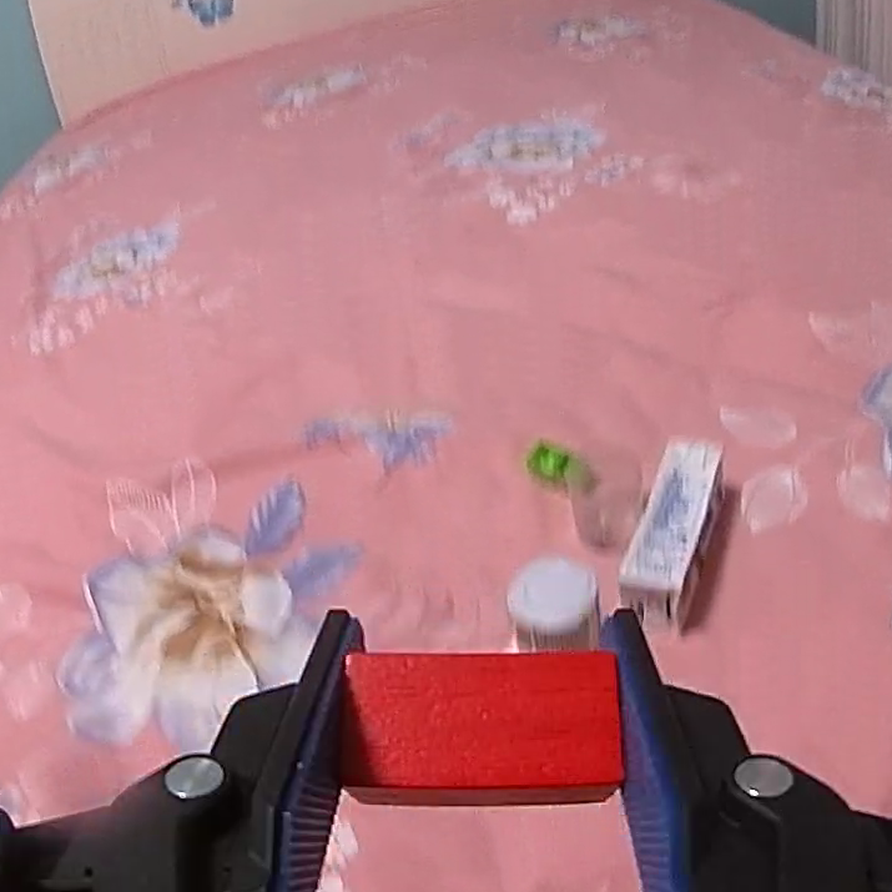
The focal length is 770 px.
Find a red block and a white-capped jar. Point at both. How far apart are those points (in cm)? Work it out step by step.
Red block: at (483, 737), depth ≈ 10.0 cm
White-capped jar: at (552, 604), depth ≈ 39.5 cm
Gap across the image ≈ 5.5 cm
Depth gap = 39.5 − 10.0 = 29.5 cm
Distance = √(gap across the image² + depth gap²) = √(5.5² + 29.5²) = 30.0 cm
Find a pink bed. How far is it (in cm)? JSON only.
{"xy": [356, 317], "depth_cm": 75.0}
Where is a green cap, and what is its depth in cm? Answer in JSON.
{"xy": [548, 462], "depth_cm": 54.6}
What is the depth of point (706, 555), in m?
0.473
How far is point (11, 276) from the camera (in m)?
1.051
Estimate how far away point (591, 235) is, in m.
0.798
